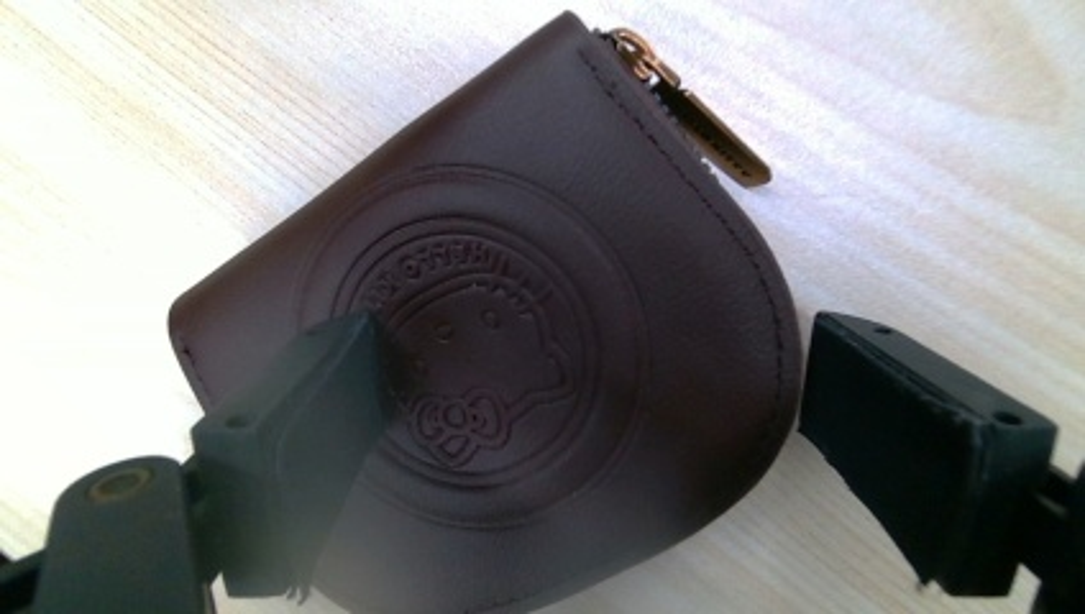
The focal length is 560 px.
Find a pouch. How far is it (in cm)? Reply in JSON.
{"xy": [513, 333], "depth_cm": 9.4}
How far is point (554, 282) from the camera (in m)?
0.09
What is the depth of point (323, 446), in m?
0.07
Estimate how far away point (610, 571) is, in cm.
10.0
